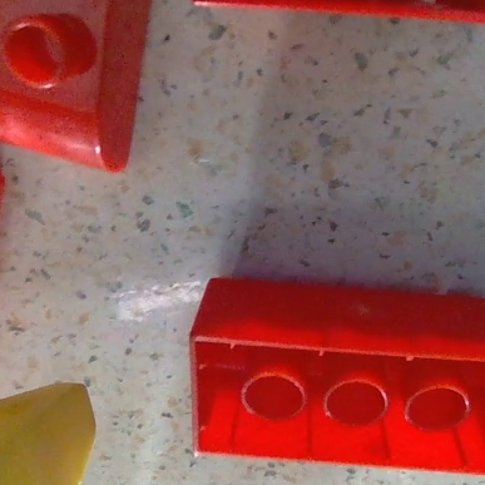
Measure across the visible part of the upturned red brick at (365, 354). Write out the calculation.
Real size ≈ 3.7 cm
Endpoints: (357, 463), (370, 289)
Size in the image = √((370 - 357)² + (463 - 289)²) = 174 px
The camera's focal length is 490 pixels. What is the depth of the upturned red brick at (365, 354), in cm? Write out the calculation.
Distance = focal length · real size / size in the image = 490 · 3.7 / 174 = 10.4 cm
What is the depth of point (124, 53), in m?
0.081
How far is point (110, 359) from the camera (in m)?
0.122
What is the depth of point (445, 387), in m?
0.094
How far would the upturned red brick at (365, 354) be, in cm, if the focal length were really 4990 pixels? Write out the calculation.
Distance = focal length · real size / size in the image = 4990 · 3.7 / 174 = 106.1 cm
